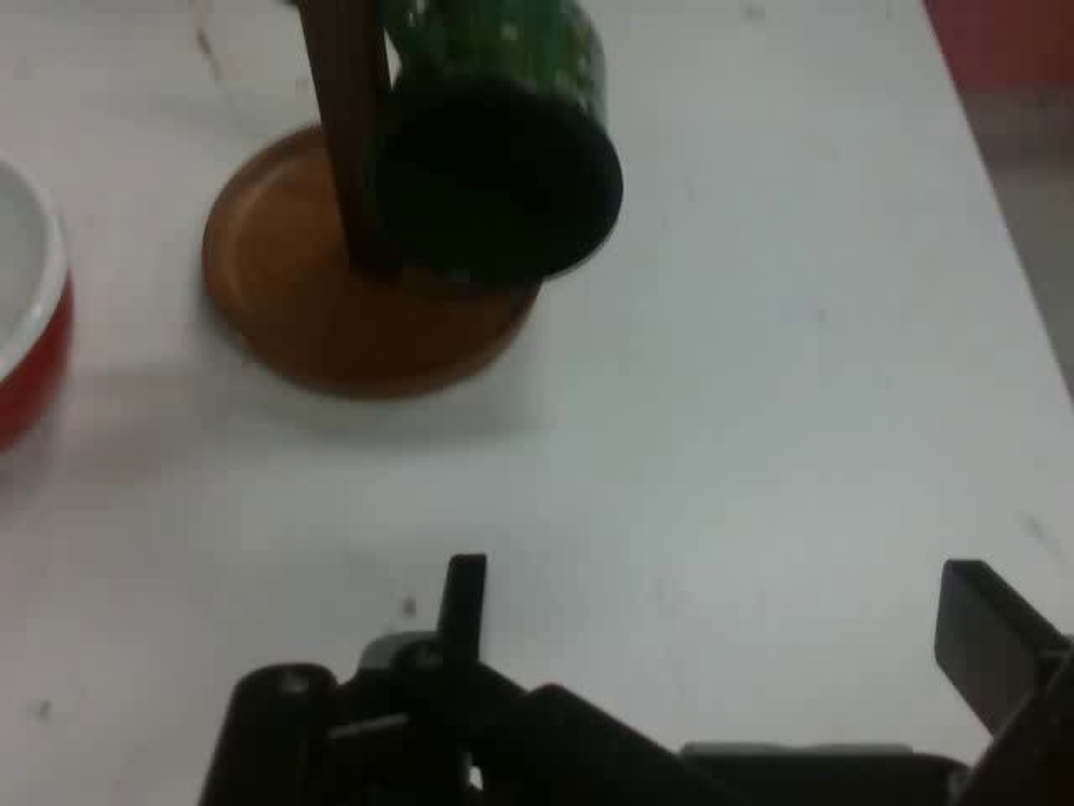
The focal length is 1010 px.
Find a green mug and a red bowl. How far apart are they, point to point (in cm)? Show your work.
Green mug: at (495, 160), depth ≈ 38.8 cm
Red bowl: at (26, 321), depth ≈ 38.7 cm
Offset across the image ≈ 18.8 cm
Depth offset = 38.8 − 38.7 = 0.1 cm
Distance = √(offset across the image² + depth offset²) = √(18.8² + 0.1²) = 18.8 cm
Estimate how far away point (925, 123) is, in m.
0.504
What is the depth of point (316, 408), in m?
0.422
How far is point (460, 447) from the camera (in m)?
0.414
